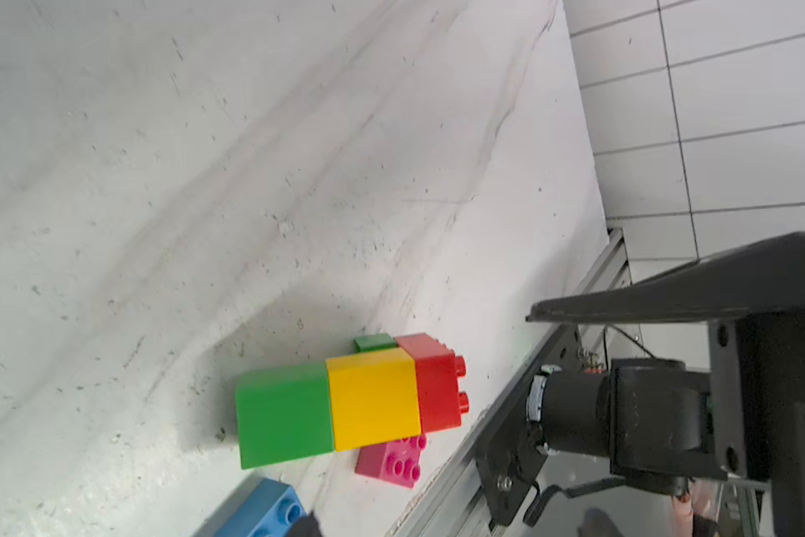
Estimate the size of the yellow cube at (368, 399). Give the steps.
True span ≈ 3.7 cm
Edges: (331, 403), (416, 394)
Apparent span = √((416 - 331)² + (403 - 394)²) = 85 px
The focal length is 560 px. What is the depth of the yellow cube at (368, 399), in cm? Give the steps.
Distance = focal length · true span / apparent span = 560 · 3.7 / 85 = 24.4 cm
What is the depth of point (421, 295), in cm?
38.1
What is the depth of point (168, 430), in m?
0.232
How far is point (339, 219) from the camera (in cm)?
32.3
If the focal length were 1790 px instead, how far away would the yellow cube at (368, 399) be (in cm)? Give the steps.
Distance = focal length · true span / apparent span = 1790 · 3.7 / 85 = 77.9 cm
